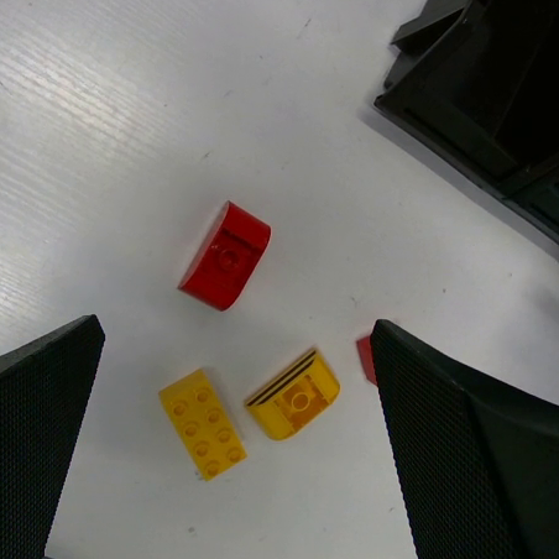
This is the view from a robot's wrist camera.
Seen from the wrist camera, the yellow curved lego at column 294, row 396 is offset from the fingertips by 3 cm to the right.
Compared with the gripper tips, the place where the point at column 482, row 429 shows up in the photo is lower.
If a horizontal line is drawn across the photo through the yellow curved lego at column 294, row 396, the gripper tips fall above it.
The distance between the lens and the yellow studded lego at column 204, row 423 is 30 cm.
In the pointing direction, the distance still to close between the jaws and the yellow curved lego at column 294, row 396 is 6 cm.
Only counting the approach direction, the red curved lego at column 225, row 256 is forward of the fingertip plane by 11 cm.
